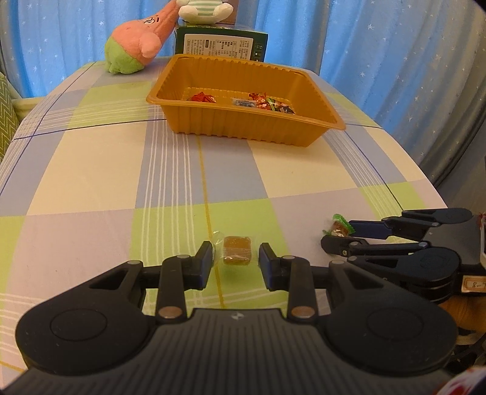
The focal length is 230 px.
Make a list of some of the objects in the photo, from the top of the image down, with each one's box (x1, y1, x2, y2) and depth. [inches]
pink green plush toy: [105, 0, 180, 74]; 15.7 in
white striped plush toy: [177, 0, 234, 24]; 14.0 in
dark green box: [175, 22, 268, 62]; 16.4 in
orange plastic basket: [147, 54, 345, 147]; 15.6 in
red wrapped candy: [188, 91, 217, 103]; 12.8 in

